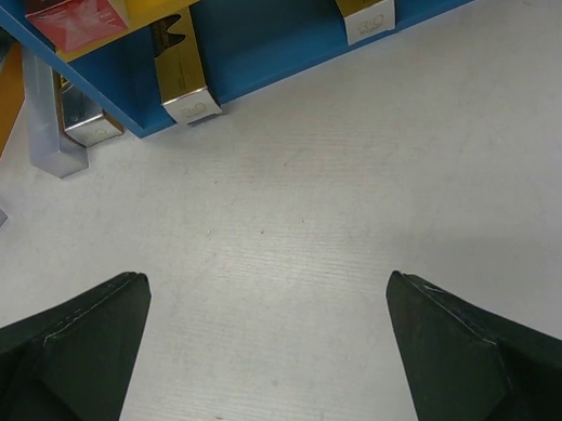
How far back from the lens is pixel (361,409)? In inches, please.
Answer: 13.3 inches
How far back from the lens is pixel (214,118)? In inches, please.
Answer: 17.4 inches
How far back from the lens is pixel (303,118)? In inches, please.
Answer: 16.4 inches
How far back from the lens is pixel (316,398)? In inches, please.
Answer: 13.6 inches
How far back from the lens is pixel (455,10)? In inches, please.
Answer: 16.2 inches
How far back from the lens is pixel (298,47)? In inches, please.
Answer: 17.0 inches
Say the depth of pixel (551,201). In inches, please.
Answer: 13.6 inches
